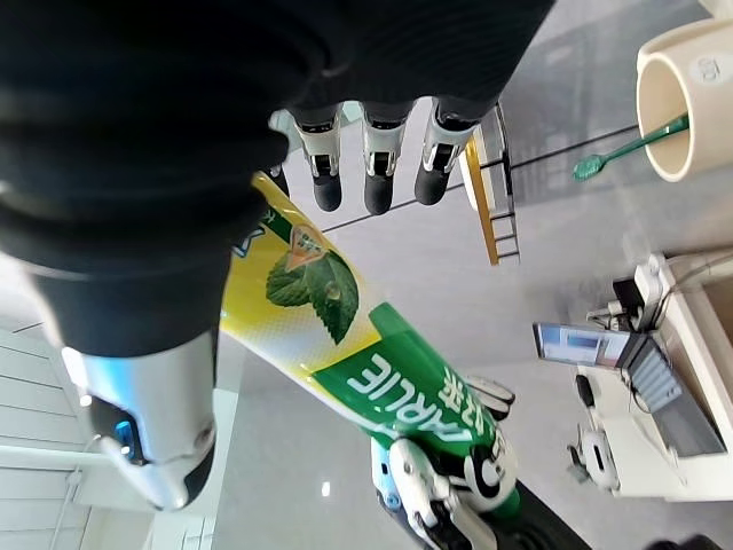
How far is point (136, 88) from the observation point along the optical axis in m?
0.047

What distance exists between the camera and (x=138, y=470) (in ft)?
0.400

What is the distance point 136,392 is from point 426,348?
0.163 meters

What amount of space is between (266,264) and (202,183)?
0.346ft

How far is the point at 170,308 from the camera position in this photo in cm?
7.3

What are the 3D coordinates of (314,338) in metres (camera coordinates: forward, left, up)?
(0.182, 0.017, -0.023)

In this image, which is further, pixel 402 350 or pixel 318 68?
pixel 402 350

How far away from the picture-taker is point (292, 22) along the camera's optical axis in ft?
0.192

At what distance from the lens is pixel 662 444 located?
3.247 ft

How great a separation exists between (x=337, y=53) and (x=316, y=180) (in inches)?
4.75

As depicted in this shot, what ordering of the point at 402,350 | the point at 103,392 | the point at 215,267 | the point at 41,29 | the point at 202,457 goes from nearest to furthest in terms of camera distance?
the point at 41,29, the point at 215,267, the point at 103,392, the point at 202,457, the point at 402,350

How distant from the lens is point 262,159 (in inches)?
2.63

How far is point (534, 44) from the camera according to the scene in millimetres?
479

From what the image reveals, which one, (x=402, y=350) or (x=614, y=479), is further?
(x=614, y=479)

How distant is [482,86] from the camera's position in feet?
0.305

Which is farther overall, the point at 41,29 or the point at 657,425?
the point at 657,425

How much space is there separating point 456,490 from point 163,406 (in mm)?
221

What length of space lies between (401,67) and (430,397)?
0.186 m

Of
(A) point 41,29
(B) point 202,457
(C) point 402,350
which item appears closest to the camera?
(A) point 41,29

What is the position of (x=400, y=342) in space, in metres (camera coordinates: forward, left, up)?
(0.205, -0.030, -0.028)

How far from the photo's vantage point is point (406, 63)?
8.8cm

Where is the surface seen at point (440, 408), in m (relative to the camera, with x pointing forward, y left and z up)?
(0.231, -0.059, -0.074)
